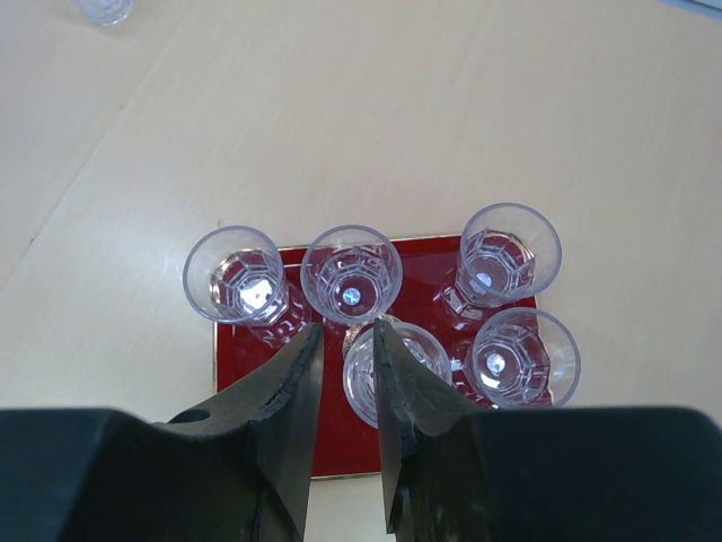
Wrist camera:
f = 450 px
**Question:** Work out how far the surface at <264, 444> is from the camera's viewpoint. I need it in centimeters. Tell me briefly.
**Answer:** The surface at <264, 444> lies at roughly 7.1 centimeters from the camera.

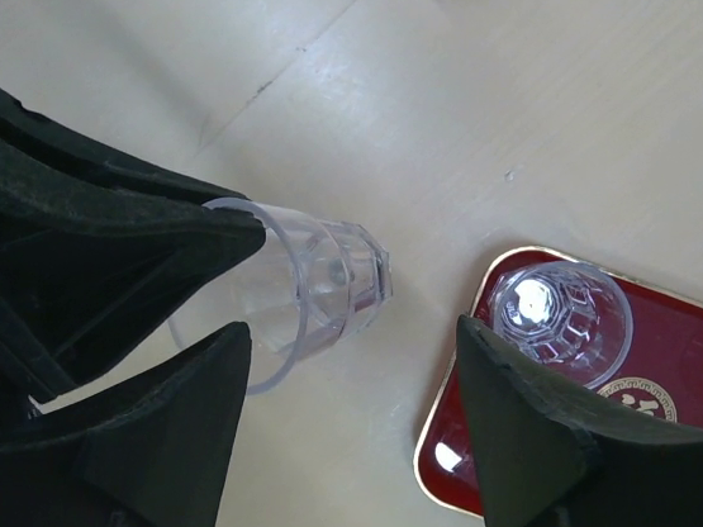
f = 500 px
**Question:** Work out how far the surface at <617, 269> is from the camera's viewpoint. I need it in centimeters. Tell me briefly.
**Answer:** The surface at <617, 269> lies at roughly 29.2 centimeters from the camera.

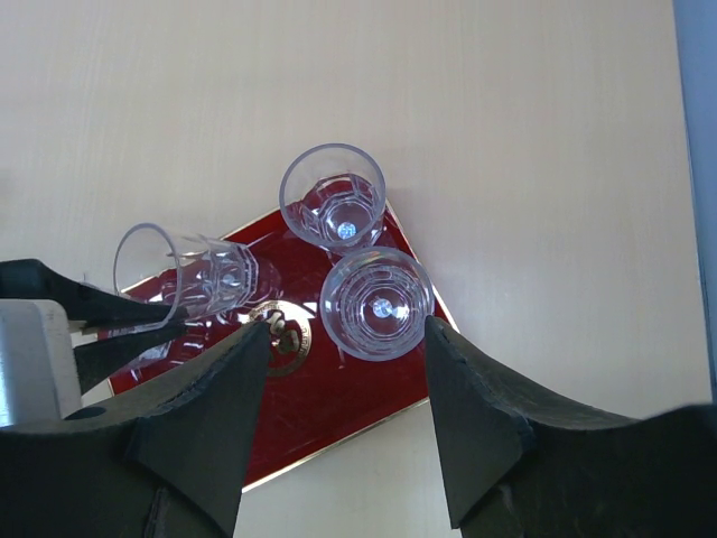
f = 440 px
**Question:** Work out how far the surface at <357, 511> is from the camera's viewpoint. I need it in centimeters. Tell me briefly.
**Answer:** The surface at <357, 511> lies at roughly 29.8 centimeters from the camera.

